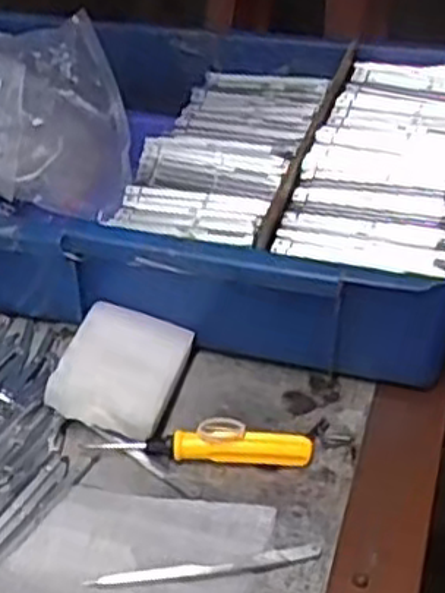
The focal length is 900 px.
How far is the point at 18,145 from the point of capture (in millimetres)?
600

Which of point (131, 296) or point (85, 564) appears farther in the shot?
point (131, 296)

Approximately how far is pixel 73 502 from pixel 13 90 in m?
0.290

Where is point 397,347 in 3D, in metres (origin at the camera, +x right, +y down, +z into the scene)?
(0.089, 0.027, 0.475)

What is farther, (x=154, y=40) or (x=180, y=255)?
(x=154, y=40)

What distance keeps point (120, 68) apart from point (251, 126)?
0.386 feet

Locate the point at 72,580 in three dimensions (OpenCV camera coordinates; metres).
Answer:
(-0.067, 0.128, 0.389)

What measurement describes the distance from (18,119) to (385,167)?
0.764ft

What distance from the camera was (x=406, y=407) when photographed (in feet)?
1.602

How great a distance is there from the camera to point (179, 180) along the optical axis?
0.565 metres

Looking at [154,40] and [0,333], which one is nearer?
[0,333]

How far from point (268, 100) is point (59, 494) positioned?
0.338 meters

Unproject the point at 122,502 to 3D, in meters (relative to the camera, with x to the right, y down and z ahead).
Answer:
(-0.049, 0.101, 0.429)

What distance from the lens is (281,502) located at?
0.432 metres

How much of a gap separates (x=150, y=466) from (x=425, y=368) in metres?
0.153

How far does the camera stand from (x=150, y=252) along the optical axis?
0.471 meters

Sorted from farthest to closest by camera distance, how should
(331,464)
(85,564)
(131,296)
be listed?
(131,296), (331,464), (85,564)

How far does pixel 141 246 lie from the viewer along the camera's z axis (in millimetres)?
472

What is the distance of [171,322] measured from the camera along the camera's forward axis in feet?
1.665

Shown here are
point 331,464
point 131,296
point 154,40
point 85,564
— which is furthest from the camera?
point 154,40

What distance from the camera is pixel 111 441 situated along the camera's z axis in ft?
1.510

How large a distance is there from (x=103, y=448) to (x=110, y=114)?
28.4 centimetres

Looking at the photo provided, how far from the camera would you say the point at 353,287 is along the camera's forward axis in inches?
17.67
